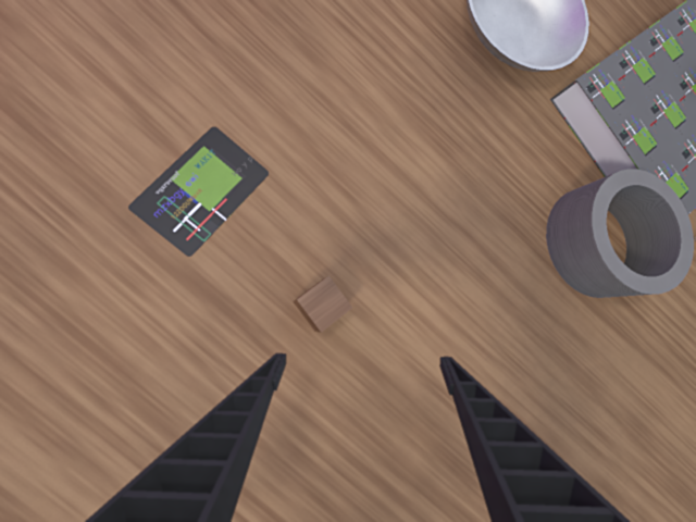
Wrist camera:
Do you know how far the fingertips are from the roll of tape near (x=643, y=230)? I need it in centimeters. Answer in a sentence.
It's 31.8 centimetres.
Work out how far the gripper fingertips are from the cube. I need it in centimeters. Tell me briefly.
Looks like 8.2 centimetres.
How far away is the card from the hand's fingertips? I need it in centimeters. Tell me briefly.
Something like 17.6 centimetres.
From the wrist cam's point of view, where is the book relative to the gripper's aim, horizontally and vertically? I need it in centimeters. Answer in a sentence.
Translate 25.5 centimetres to the right and 13.2 centimetres up.
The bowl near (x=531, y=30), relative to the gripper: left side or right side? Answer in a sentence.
I'm going with right.
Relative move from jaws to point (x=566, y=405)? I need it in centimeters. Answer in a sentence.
You'd move 17.1 centimetres to the right, 11.3 centimetres down and 12.0 centimetres forward.
